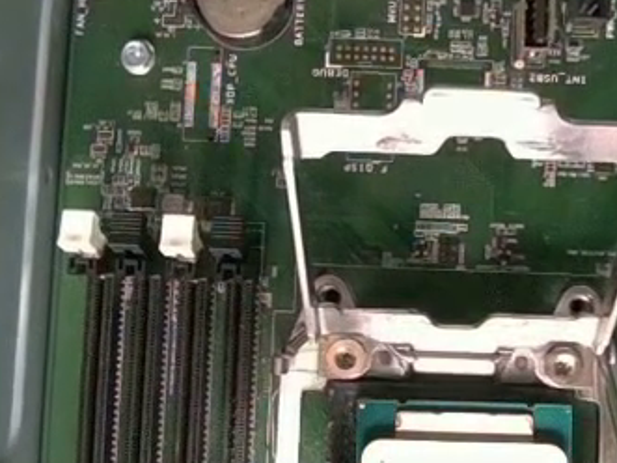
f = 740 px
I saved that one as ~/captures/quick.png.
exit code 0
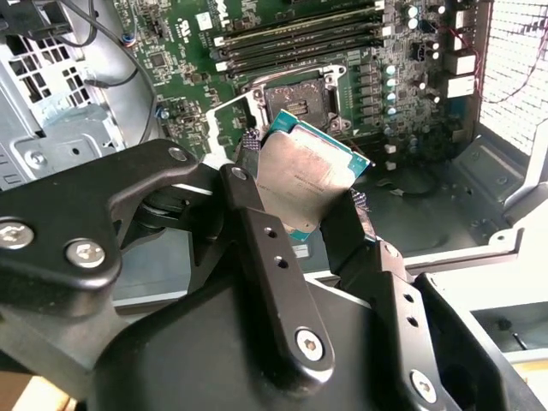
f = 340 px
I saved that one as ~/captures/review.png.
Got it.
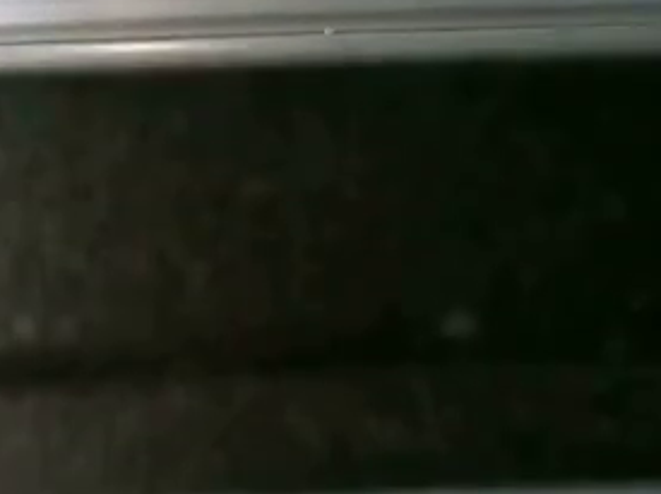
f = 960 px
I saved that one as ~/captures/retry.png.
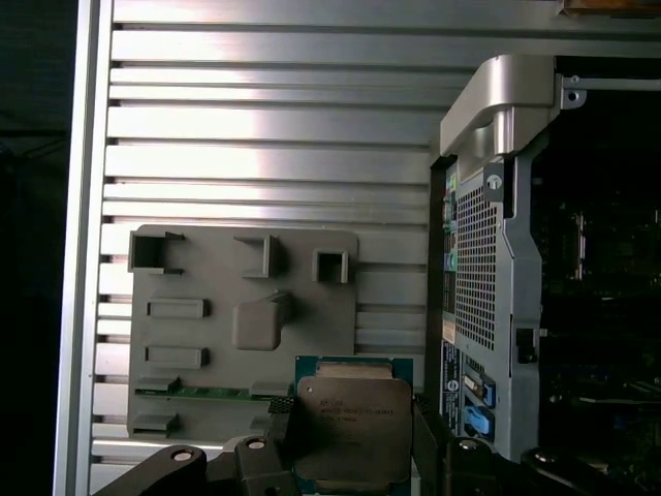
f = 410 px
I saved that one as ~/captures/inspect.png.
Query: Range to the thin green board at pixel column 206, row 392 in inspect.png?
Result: Roughly 15.2 in
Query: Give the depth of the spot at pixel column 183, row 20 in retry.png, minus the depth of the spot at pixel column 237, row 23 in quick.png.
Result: 1.5 in
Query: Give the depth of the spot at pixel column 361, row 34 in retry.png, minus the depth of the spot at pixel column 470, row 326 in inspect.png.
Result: -3.7 in
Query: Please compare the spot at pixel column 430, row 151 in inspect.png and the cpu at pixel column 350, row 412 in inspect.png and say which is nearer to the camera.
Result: The cpu at pixel column 350, row 412 in inspect.png
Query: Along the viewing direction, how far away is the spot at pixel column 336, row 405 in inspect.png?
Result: Roughly 5.9 in
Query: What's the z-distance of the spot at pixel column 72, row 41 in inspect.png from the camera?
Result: Roughly 50.8 in
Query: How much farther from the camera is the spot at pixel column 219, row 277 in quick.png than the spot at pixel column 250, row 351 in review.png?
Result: 4.0 in
